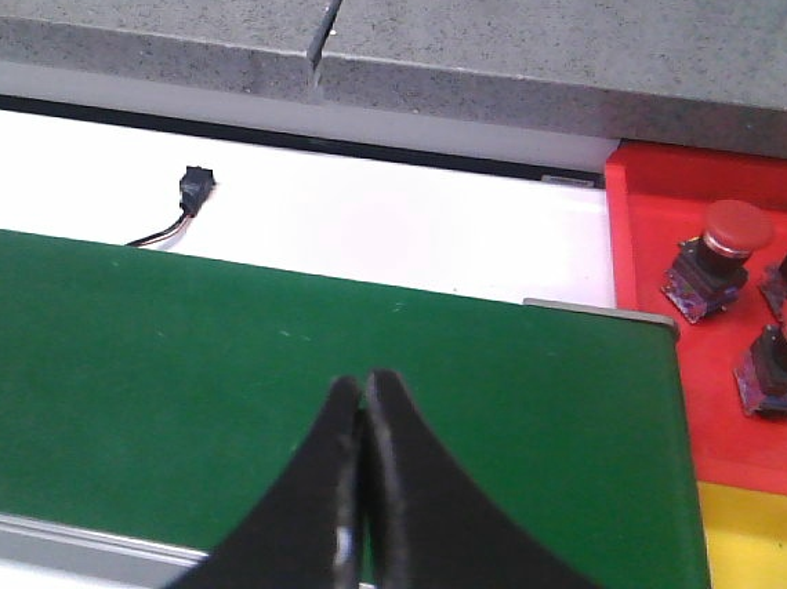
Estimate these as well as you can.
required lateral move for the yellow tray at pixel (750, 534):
right
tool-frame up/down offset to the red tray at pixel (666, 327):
down by 9.1 cm
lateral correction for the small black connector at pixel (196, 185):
left
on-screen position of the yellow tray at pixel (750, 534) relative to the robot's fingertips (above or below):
below
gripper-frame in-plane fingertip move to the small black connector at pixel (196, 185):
left by 12.4 cm, down by 6.4 cm
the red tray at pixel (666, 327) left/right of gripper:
right
